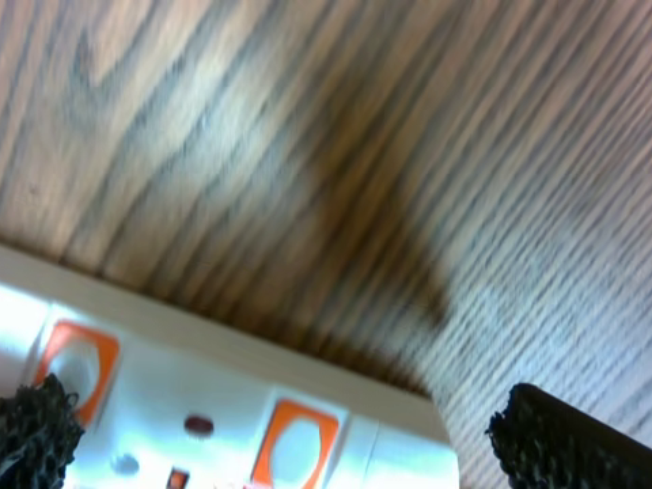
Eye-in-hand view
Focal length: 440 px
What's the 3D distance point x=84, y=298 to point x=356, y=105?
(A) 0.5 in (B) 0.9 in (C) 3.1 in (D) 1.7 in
C
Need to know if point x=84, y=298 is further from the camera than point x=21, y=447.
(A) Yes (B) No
A
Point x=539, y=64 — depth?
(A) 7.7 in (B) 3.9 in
B
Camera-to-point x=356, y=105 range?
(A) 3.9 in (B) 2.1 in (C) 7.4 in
A
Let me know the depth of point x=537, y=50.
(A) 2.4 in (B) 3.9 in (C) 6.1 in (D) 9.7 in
B
